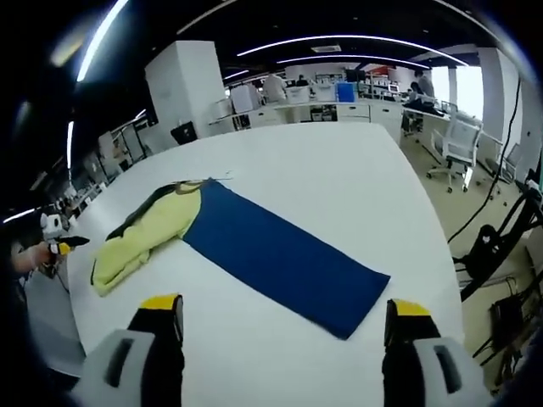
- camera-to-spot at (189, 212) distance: 345 millimetres
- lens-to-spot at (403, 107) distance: 1477 millimetres
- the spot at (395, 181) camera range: 313 millimetres
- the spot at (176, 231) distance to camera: 294 millimetres
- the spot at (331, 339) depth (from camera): 136 millimetres
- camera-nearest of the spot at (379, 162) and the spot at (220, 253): The spot at (220, 253)
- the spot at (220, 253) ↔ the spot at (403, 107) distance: 2413 millimetres
